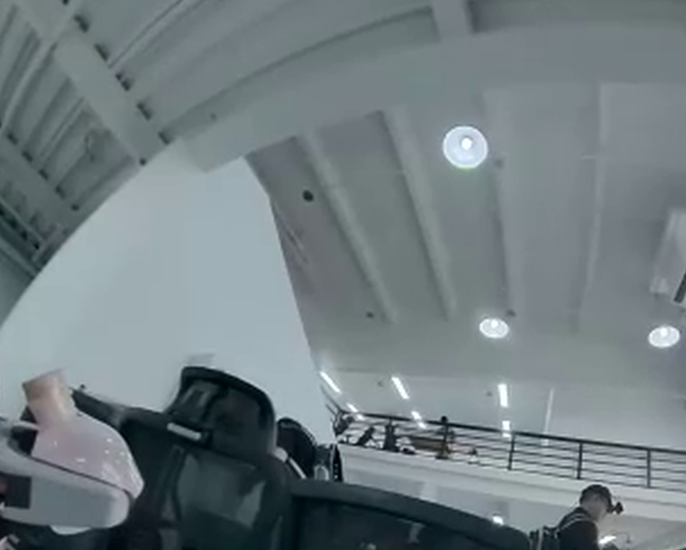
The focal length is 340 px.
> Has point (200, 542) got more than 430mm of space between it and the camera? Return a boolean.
True
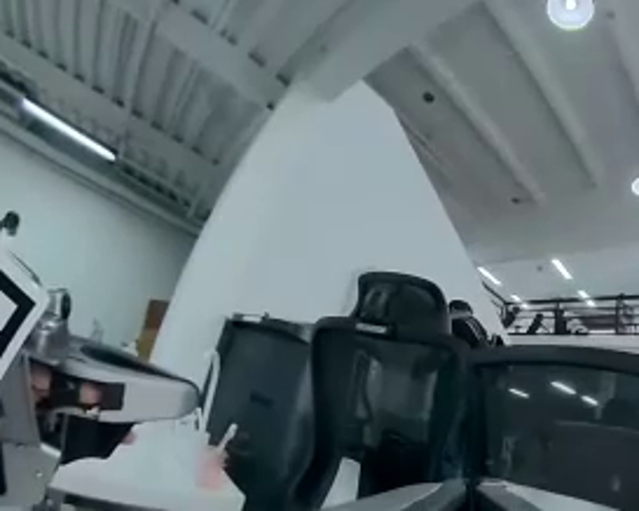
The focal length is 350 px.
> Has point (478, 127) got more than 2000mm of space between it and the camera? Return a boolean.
True
